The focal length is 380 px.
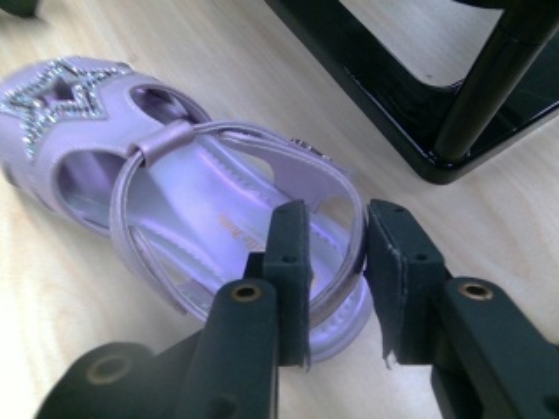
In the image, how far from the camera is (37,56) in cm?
21.5

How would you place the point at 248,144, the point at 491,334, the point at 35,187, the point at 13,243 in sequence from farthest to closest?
the point at 13,243
the point at 35,187
the point at 248,144
the point at 491,334

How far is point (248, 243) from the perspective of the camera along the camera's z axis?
13.5cm

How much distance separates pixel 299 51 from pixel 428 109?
3.14 inches

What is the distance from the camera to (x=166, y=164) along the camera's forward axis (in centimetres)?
12.8

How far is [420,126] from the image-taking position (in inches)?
6.74

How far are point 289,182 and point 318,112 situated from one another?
0.070 meters

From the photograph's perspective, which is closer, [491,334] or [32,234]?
[491,334]

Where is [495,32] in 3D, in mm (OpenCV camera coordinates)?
(67, -55, 113)

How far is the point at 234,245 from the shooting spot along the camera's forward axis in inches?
5.27

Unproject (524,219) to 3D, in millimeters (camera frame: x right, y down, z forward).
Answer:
(111, 4, 164)

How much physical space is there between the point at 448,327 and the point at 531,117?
0.501 feet

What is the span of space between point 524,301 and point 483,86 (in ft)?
0.291

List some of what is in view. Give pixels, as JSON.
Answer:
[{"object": "lilac sandal", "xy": [151, 175]}]

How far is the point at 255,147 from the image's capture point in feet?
0.400

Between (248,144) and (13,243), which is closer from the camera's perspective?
(248,144)

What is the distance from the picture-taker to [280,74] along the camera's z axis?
20.4cm

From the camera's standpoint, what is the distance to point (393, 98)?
17.9 cm
